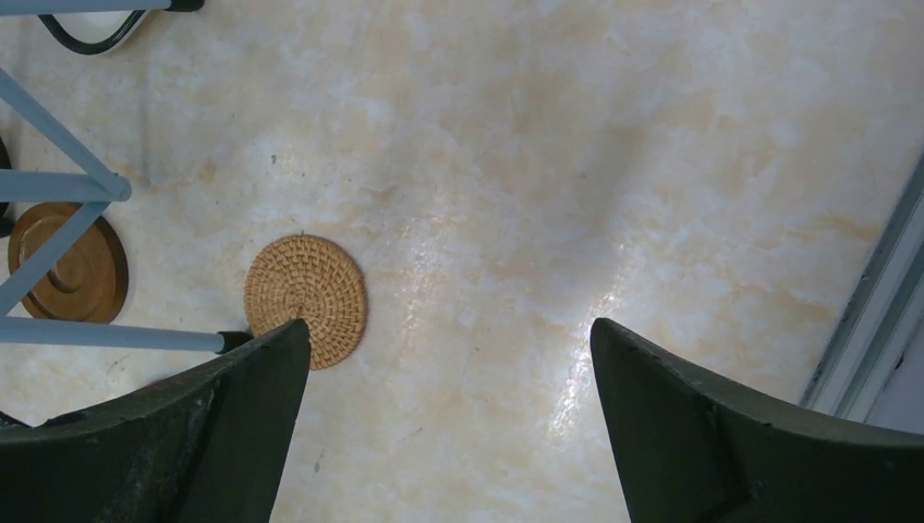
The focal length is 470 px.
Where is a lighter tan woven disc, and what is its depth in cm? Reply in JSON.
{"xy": [306, 283], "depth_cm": 33.8}
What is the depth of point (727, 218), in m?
0.279
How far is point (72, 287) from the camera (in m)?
0.385
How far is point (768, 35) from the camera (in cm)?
26.2
